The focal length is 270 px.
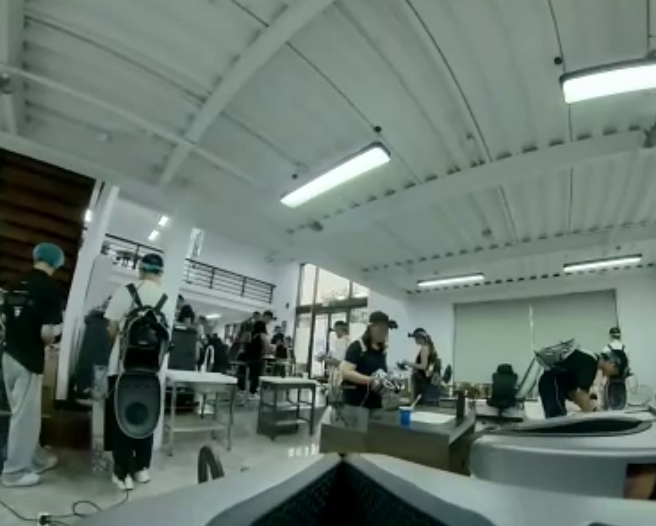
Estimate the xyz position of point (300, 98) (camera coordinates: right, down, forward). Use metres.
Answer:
(-0.208, -1.191, 1.869)

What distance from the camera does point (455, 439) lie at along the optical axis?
1033mm

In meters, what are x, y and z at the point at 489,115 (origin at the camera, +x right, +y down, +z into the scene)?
(1.127, -1.119, 1.700)

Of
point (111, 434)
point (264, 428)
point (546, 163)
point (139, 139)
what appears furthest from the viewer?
point (264, 428)

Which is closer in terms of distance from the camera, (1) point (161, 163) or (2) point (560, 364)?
(2) point (560, 364)

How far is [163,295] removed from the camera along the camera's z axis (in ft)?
5.987

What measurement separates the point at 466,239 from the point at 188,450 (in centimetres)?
415.7

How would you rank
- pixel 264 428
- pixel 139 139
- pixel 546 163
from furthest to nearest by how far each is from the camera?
1. pixel 264 428
2. pixel 139 139
3. pixel 546 163

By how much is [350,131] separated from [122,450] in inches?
113.13

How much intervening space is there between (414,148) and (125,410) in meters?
2.875

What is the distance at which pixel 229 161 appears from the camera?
2580 millimetres

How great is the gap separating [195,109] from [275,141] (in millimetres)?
701

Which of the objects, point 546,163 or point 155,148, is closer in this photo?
point 546,163

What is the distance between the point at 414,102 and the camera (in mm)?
1765

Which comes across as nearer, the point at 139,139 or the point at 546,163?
the point at 546,163

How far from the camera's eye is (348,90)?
69.12 inches

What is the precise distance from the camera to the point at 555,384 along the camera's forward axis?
62.94 inches

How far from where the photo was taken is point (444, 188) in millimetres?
2416

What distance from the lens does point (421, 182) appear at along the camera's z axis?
255.9cm

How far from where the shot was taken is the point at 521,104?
5.050 ft

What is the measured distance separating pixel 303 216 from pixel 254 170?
969mm

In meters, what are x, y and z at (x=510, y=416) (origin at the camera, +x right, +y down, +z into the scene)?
(3.334, 2.684, 3.731)

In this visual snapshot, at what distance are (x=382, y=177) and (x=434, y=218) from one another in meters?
0.961
